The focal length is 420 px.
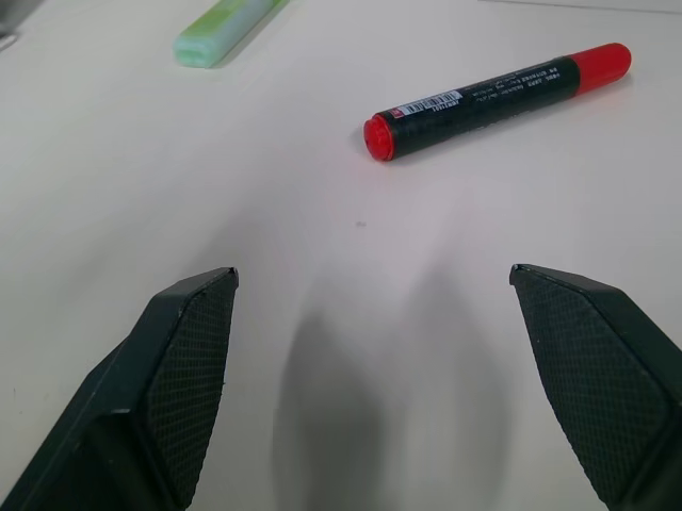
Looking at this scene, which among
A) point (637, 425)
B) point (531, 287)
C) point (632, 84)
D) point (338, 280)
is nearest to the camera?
point (637, 425)

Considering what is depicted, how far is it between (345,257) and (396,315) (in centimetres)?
2.7

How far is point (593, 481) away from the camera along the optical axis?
70 mm

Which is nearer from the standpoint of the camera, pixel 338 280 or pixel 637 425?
pixel 637 425

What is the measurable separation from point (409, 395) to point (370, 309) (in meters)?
0.028

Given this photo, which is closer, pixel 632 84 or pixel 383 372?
pixel 383 372

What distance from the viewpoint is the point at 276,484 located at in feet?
0.320

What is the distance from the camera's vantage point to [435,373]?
0.114m

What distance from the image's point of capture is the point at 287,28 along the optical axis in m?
0.243

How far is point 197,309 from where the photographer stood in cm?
7.5

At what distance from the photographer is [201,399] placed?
0.074 meters

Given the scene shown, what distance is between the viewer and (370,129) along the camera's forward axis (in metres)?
0.162

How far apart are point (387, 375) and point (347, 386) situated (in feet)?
0.037

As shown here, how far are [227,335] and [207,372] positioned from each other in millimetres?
18

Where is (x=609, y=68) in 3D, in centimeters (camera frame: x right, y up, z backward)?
(12.0, 8.2, -18.4)

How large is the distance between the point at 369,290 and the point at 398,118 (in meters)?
0.069

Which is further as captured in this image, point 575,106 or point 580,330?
point 575,106

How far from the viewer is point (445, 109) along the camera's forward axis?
16.3 centimetres

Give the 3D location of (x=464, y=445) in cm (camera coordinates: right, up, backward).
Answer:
(3.1, -4.7, -10.3)

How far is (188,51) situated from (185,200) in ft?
0.345

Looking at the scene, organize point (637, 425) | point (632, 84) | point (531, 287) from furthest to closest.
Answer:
1. point (632, 84)
2. point (531, 287)
3. point (637, 425)

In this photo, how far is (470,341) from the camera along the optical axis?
0.385 feet

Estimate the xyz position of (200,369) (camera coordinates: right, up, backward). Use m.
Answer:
(-0.024, -0.021, -0.075)
